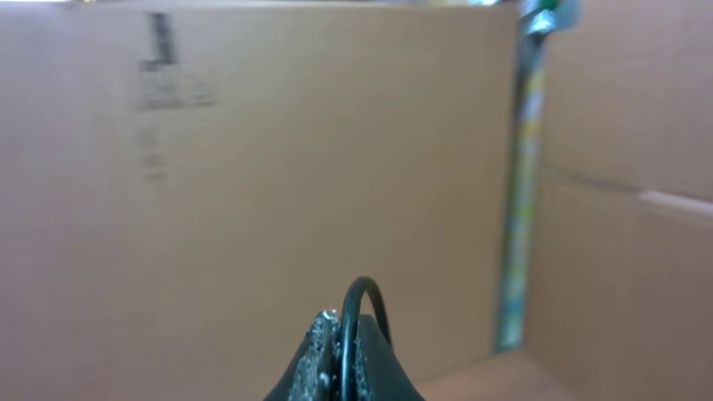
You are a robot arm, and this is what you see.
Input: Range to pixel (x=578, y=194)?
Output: ~0.651 meters.
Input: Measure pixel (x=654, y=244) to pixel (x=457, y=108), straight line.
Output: ~0.371 meters.
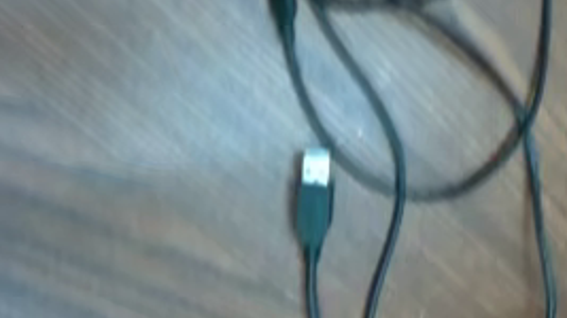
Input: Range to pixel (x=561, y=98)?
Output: ~0.346 meters.
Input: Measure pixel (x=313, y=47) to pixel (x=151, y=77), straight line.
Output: ~0.070 meters.
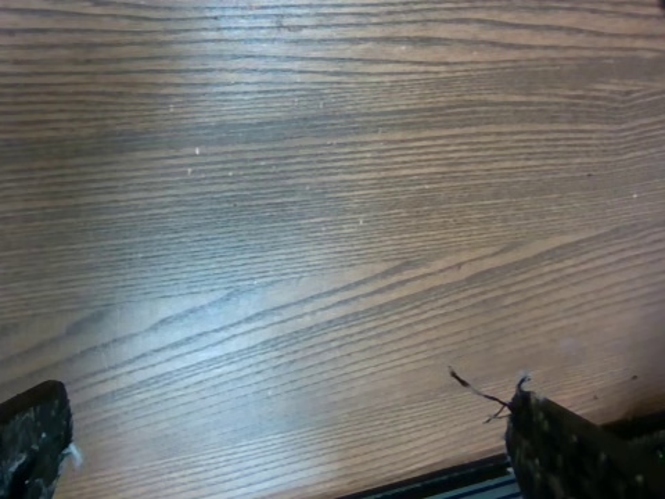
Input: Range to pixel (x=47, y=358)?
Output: ~0.231 meters.
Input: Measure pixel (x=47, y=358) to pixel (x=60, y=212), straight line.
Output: ~0.086 meters.
